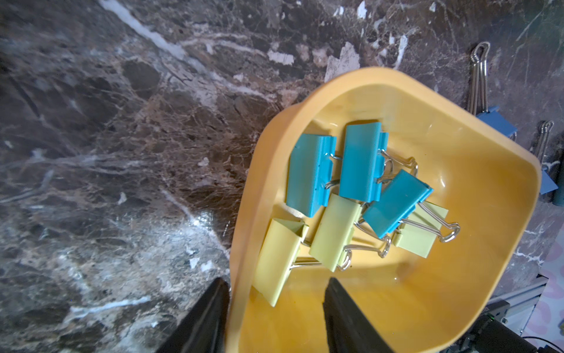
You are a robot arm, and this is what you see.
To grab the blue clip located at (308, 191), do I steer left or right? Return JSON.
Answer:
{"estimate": "right"}
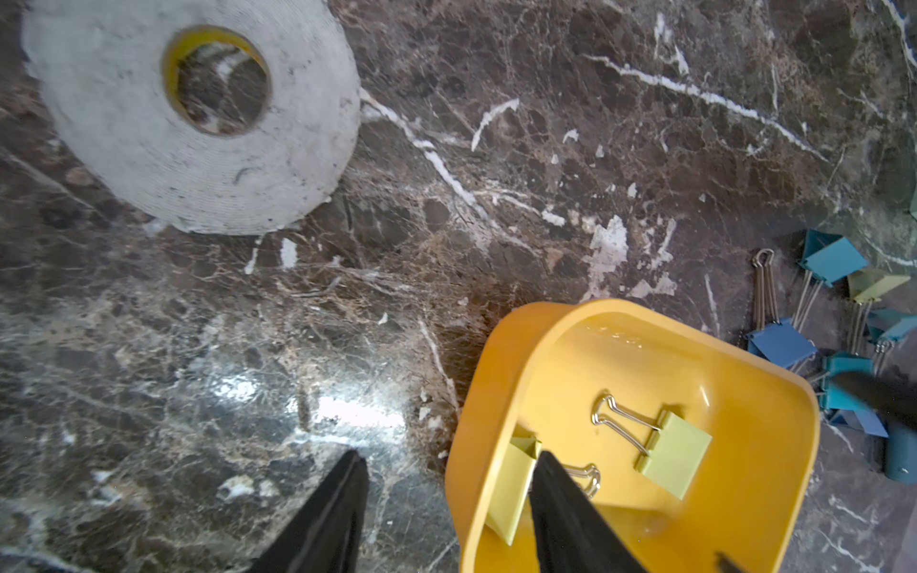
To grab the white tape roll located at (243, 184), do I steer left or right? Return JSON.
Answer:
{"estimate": "left"}
